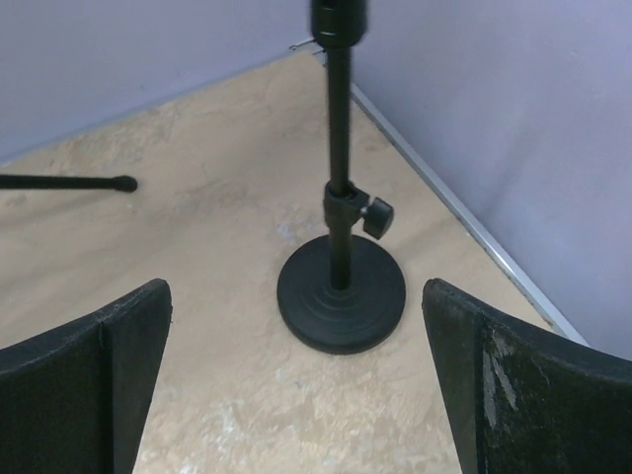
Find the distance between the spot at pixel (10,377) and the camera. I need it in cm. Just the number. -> 7
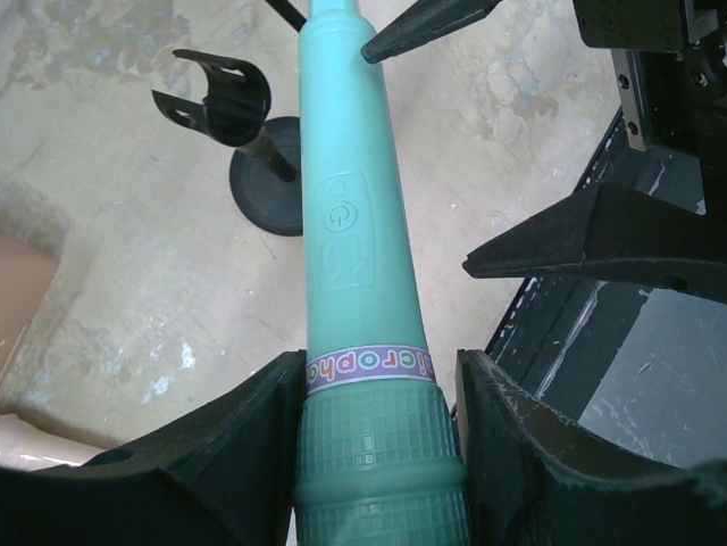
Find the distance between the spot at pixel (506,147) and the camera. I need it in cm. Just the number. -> 47
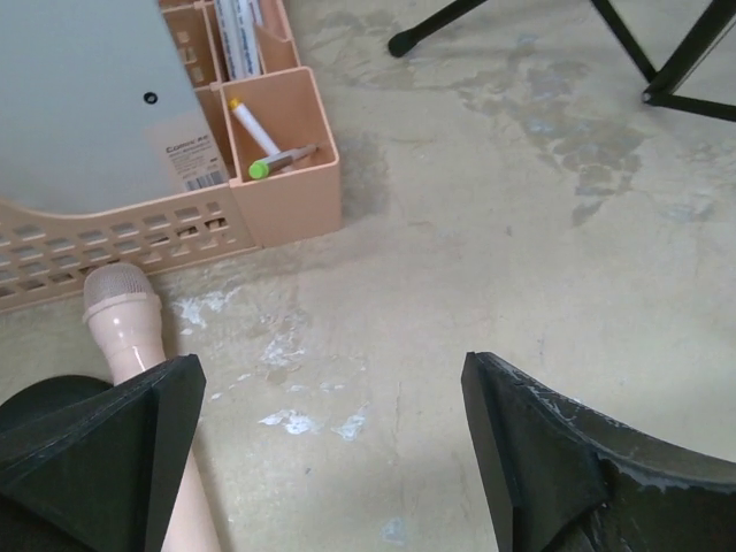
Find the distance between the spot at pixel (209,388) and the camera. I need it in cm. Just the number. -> 34
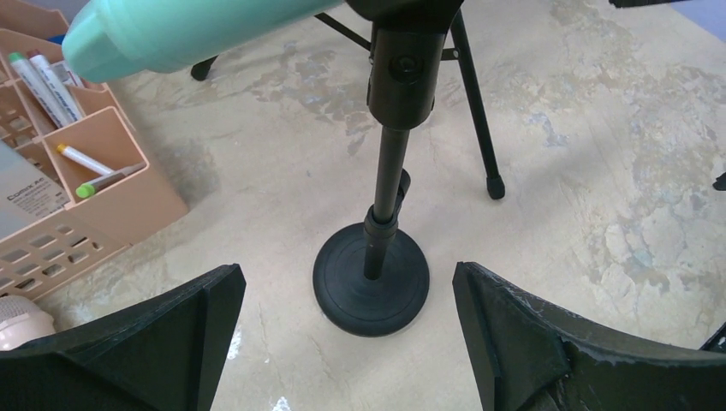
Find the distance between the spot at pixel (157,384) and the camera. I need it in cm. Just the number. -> 9
